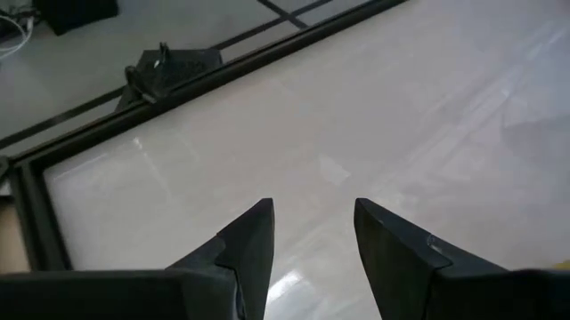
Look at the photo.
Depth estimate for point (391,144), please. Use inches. 13.4 inches
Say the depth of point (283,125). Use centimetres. 35.4 centimetres
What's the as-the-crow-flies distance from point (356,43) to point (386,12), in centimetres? 12.1 centimetres
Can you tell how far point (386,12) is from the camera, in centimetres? 52.1 centimetres
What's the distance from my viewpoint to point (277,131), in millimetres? 349 millimetres
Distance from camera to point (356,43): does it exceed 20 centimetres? yes
